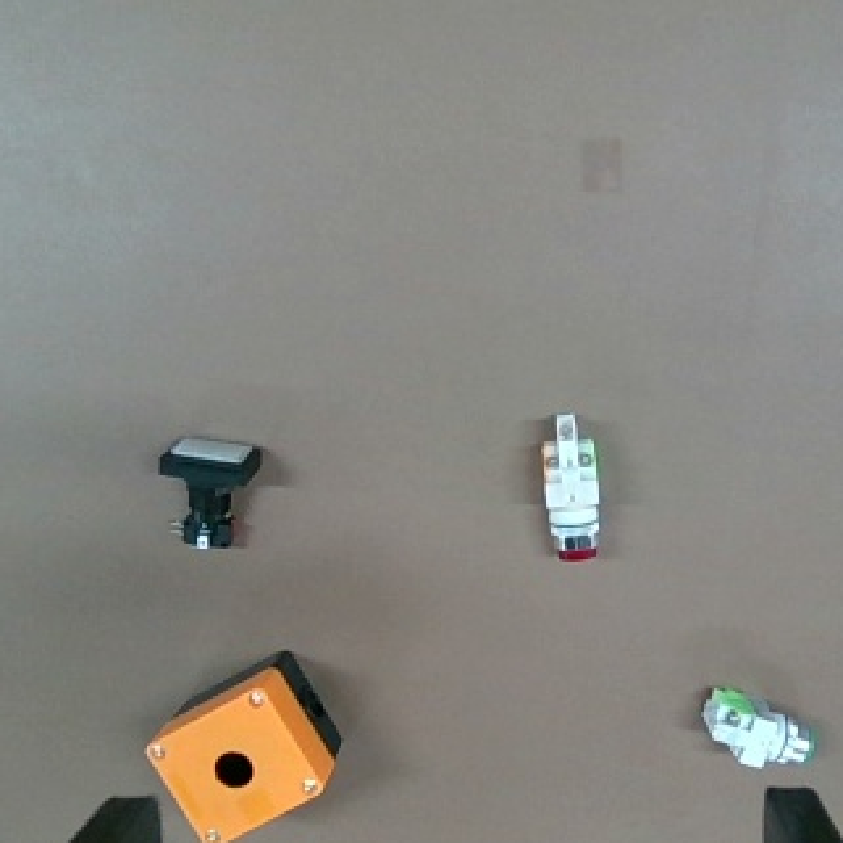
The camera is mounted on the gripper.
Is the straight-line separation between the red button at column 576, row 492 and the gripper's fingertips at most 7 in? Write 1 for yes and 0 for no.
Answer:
0
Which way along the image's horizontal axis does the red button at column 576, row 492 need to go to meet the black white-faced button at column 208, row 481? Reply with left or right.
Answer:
left
